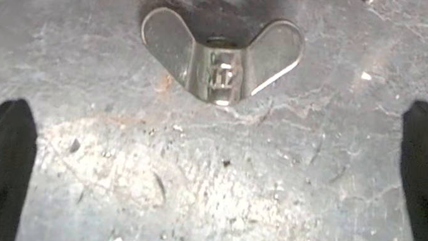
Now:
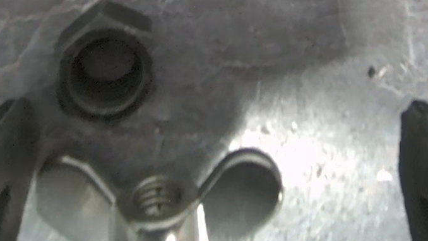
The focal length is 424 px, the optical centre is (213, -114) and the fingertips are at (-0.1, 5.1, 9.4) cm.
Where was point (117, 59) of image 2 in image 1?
out of view
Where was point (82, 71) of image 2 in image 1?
out of view
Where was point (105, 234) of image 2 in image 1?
[188, 59]
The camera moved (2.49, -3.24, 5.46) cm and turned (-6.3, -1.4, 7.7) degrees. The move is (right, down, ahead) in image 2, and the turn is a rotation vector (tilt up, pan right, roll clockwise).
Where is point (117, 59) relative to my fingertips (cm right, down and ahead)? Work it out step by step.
In image 1: out of view, so can't triangulate
Depth by eye ≈ 9.4 cm
Right of the camera ≈ -2.1 cm
Down from the camera ≈ 3.6 cm
From the fingertips = (right, down, depth) - fingertips = (-2.1, 3.6, 9.4) - (-0.1, 5.1, 9.4) = (-2.0, -1.5, 0.0) cm
Between the fingers? maybe
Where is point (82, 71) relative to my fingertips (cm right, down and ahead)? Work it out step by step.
In image 1: out of view, so can't triangulate
Depth by eye ≈ 9.1 cm
Right of the camera ≈ -2.8 cm
Down from the camera ≈ 3.7 cm
From the fingertips = (right, down, depth) - fingertips = (-2.8, 3.7, 9.1) - (-0.1, 5.1, 9.4) = (-2.7, -1.4, -0.3) cm
Between the fingers? maybe
